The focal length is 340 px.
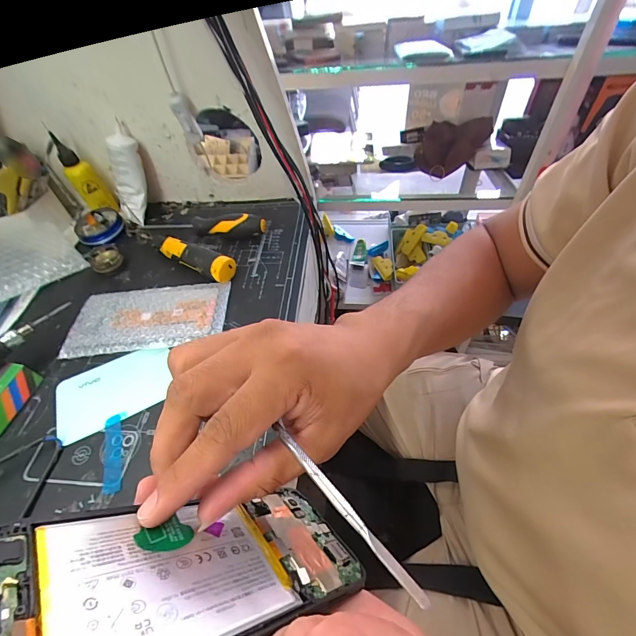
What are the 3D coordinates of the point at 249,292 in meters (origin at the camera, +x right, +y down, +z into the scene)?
(-0.081, -0.031, 0.402)

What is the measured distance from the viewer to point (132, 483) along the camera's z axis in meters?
0.282

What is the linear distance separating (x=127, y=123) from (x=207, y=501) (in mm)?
464

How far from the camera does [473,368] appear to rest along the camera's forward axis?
0.514 m

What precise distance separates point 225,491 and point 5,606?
7.6 centimetres

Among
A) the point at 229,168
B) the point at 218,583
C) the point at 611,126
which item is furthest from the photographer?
the point at 229,168

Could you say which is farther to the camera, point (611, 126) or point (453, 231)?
point (453, 231)

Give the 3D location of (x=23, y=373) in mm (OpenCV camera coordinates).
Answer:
(-282, 53, 326)

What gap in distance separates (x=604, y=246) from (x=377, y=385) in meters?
0.165

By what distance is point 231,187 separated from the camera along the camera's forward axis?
1.621 ft

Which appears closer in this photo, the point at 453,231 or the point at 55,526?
the point at 55,526

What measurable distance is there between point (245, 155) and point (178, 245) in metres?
0.492

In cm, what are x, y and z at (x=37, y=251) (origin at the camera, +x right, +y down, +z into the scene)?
(-34.6, -8.2, 42.0)

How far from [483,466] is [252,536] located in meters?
0.248

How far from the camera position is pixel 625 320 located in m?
0.187

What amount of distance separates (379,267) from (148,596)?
3.117ft

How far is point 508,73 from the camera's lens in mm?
568

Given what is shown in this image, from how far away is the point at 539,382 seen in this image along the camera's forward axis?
248 millimetres

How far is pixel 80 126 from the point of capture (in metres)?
0.434

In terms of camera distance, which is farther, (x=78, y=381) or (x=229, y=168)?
(x=229, y=168)

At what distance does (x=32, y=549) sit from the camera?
12.2 cm

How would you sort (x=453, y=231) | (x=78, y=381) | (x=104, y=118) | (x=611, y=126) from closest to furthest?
1. (x=611, y=126)
2. (x=78, y=381)
3. (x=104, y=118)
4. (x=453, y=231)

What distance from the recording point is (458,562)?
415 mm
